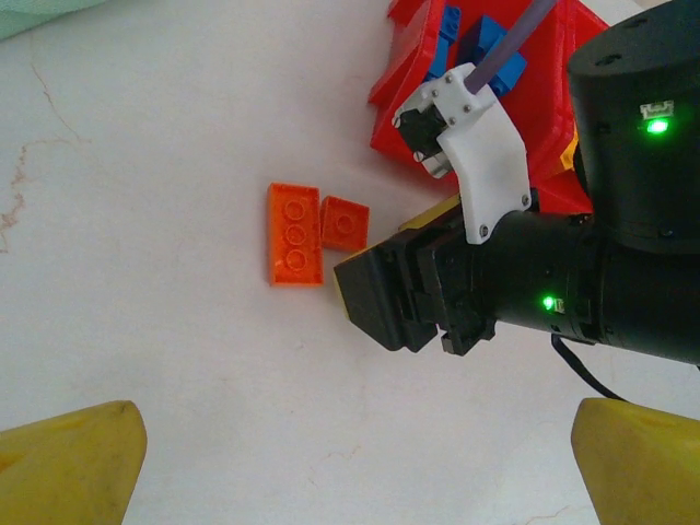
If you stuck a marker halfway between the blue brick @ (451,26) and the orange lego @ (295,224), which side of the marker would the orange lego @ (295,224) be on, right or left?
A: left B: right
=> A: left
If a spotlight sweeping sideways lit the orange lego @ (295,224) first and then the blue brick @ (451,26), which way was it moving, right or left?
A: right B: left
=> A: right
